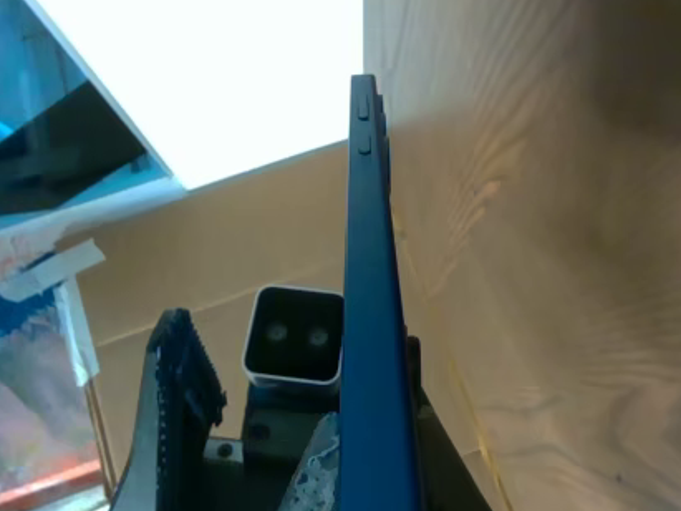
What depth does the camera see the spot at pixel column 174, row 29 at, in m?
Approx. 0.657 m
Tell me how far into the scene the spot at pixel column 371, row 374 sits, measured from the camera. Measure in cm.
Approx. 8.1 cm
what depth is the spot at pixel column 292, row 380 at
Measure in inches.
Approx. 8.7 in
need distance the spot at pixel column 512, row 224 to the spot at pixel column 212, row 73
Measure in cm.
Approx. 49.9 cm
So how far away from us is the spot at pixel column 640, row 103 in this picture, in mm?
Approx. 246 mm
